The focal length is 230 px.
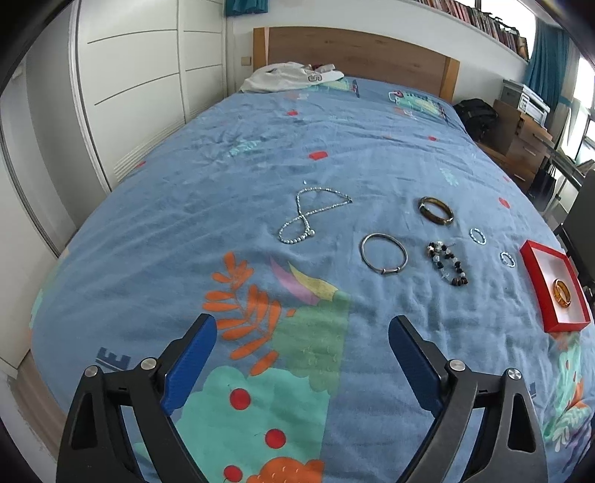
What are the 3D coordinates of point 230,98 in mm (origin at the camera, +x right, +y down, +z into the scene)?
(-372, -803, 950)

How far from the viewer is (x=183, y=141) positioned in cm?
56.6

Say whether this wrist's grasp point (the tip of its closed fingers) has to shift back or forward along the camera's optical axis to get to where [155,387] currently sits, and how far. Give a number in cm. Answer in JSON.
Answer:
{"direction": "back", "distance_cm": 7.5}

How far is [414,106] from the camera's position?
1.004m

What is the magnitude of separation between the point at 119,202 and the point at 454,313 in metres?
0.656

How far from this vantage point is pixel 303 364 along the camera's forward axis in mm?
212

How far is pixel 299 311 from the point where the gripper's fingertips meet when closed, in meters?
0.122

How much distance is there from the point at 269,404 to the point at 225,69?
2104mm

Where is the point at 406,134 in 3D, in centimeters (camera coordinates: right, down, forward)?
(37.1, -42.2, 67.2)

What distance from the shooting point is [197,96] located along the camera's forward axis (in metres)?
1.139

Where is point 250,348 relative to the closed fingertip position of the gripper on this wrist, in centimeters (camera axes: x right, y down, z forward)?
(-5.3, 6.5, 9.0)

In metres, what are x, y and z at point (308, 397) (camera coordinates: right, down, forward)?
(0.007, 0.139, 0.189)

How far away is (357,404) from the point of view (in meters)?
0.184

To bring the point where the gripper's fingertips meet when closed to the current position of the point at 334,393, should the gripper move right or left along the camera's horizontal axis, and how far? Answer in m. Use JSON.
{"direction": "right", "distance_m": 0.032}

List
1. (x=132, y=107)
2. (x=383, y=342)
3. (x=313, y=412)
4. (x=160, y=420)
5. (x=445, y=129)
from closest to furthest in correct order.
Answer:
1. (x=160, y=420)
2. (x=313, y=412)
3. (x=383, y=342)
4. (x=132, y=107)
5. (x=445, y=129)

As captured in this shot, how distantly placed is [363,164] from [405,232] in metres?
0.214

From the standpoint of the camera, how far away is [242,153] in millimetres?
483

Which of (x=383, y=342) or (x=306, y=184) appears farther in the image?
(x=306, y=184)

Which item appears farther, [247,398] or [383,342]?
[383,342]

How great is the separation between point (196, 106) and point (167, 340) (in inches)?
60.44

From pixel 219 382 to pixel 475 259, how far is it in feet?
1.326

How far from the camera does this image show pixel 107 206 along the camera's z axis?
384 mm

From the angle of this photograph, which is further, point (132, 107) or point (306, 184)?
point (132, 107)

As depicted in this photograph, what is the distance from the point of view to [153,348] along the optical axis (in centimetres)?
20.9

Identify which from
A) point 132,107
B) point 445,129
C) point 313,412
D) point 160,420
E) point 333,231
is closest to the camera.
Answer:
point 160,420

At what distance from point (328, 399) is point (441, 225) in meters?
0.334

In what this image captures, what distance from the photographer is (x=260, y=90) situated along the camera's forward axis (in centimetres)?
102.8
